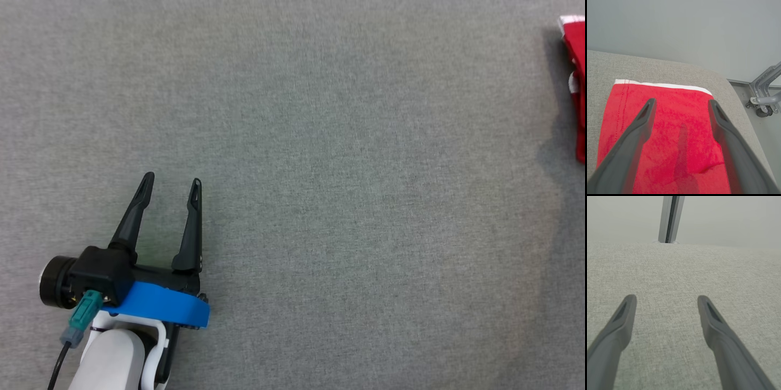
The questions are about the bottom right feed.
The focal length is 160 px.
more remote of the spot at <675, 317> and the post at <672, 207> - the post at <672, 207>
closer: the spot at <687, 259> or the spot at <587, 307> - the spot at <587, 307>
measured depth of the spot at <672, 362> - 113 millimeters
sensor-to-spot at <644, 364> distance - 107 millimeters
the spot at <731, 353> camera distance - 69 millimeters
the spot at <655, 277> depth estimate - 186 millimeters
